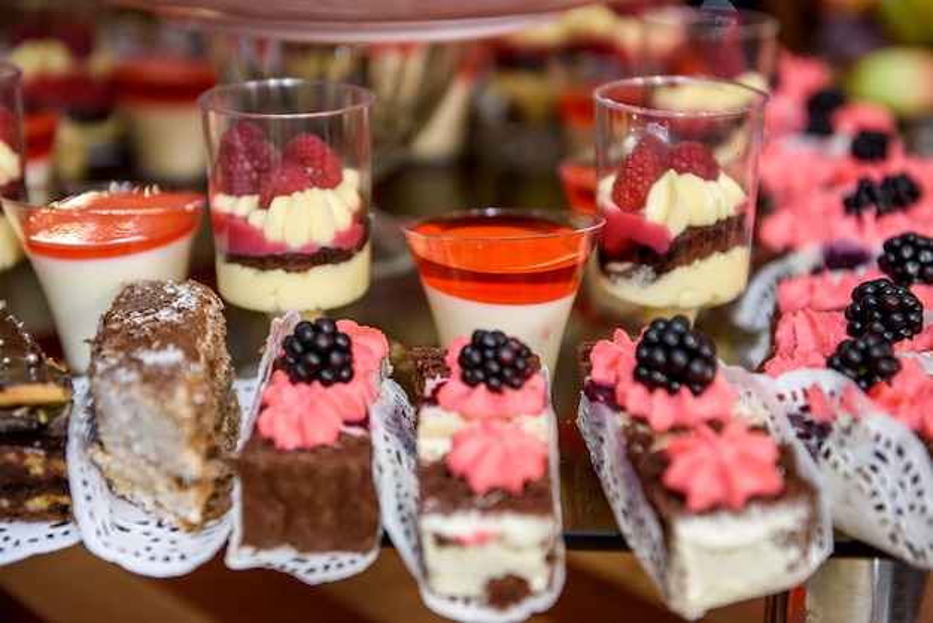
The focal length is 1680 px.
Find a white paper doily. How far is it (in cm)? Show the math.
Position in the image: (286, 553)
Edge pixels: (272, 324), (301, 580)
Size in pixels = sqrt((301 - 272)^2 + (580 - 324)^2) = 258 px
Actual size: about 7.0 cm
Distance from the camera = focal length * actual size / size in pixels = 1680 * 7.0 / 258 = 45.6 cm
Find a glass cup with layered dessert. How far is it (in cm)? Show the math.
Position in the image: (677, 190)
Edge pixels: (671, 315), (683, 76)
Size in pixels = sqrt((683 - 671)^2 + (315 - 76)^2) = 239 px
Actual size: about 7.8 cm
Distance from the camera = focal length * actual size / size in pixels = 1680 * 7.8 / 239 = 54.8 cm
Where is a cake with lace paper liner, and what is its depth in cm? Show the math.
Position in the image: (155, 429)
Edge pixels: (146, 573), (167, 280)
Size in pixels = sqrt((167 - 146)^2 + (573 - 280)^2) = 294 px
Actual size: about 8.2 cm
Distance from the camera = focal length * actual size / size in pixels = 1680 * 8.2 / 294 = 46.9 cm
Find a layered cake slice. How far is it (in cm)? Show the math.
Position in the image: (486, 474)
Edge pixels: (474, 334), (501, 608)
Size in pixels = sqrt((501 - 474)^2 + (608 - 334)^2) = 275 px
Actual size: about 7.3 cm
Distance from the camera = focal length * actual size / size in pixels = 1680 * 7.3 / 275 = 44.6 cm
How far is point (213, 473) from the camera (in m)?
0.469
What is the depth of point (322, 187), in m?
0.547
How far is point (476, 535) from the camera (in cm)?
43.3
